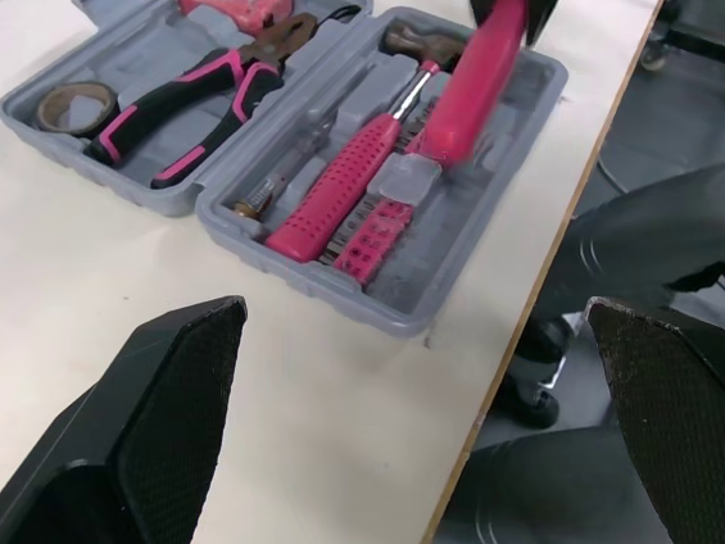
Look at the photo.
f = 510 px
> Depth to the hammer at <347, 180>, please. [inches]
9.7 in.
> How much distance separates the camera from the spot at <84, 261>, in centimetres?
23.1 cm.
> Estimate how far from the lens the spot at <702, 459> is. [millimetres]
68 mm.
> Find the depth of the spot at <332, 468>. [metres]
0.189 m.
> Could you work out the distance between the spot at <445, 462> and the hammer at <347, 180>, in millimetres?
134 mm.
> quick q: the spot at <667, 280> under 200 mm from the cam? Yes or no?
No.
